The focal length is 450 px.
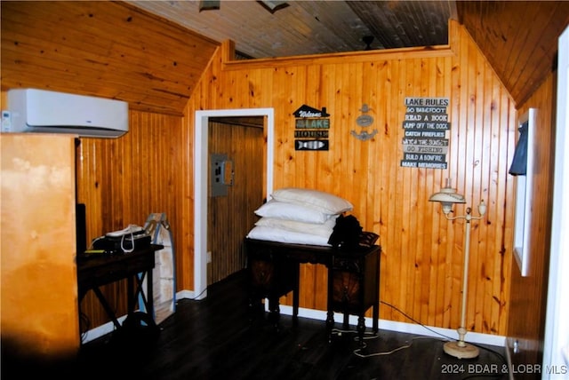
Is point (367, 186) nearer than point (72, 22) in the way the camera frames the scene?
No

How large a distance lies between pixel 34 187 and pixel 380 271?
9.81 feet

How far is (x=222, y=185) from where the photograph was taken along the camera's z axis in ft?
18.7

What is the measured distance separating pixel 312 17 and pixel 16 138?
2.81 meters

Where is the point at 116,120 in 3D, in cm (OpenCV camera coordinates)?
(-143, -59, 383)

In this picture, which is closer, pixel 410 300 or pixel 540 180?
pixel 540 180

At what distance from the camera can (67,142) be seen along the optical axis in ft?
8.66

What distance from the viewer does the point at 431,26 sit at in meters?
4.54

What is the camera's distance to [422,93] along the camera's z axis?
4.05m

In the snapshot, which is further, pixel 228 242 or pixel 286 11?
pixel 228 242

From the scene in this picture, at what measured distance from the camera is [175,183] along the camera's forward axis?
197 inches

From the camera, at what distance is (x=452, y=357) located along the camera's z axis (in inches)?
144

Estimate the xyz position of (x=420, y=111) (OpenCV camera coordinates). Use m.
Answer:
(1.22, -0.71, 4.04)

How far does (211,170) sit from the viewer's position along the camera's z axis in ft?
17.9

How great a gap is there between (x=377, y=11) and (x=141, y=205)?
115 inches

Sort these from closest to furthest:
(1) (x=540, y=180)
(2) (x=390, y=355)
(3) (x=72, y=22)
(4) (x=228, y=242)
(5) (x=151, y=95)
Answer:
(1) (x=540, y=180)
(3) (x=72, y=22)
(2) (x=390, y=355)
(5) (x=151, y=95)
(4) (x=228, y=242)

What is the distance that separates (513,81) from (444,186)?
1.13 metres

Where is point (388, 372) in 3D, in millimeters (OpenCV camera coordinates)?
(784, 1372, 3385)

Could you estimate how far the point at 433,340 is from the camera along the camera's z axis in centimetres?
399

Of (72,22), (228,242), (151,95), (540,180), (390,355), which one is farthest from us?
(228,242)

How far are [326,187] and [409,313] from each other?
1411 millimetres

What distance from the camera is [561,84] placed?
143 cm

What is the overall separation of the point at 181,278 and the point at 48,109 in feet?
8.06
